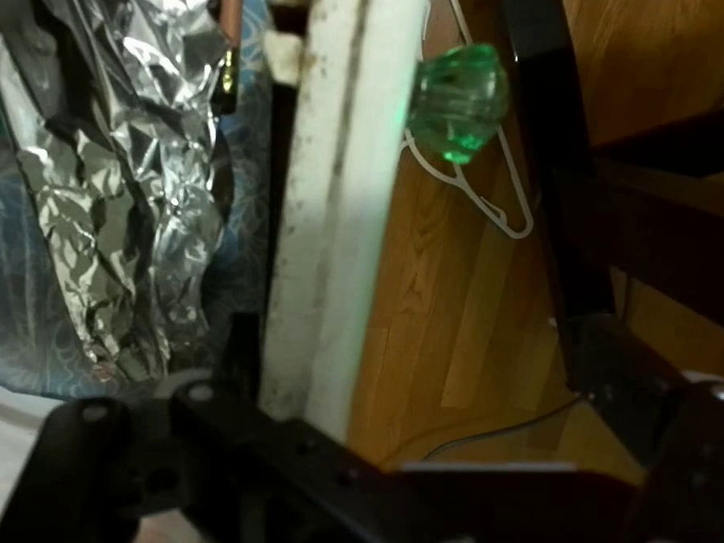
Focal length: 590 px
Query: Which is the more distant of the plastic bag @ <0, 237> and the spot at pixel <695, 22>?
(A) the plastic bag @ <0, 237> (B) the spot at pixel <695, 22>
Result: B
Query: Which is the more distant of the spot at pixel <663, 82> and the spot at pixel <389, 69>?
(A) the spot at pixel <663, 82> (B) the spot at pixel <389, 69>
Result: A
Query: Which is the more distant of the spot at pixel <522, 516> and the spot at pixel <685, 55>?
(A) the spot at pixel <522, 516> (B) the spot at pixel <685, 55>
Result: B
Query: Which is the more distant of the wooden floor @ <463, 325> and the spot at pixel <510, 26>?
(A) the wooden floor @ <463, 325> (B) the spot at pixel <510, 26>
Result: A
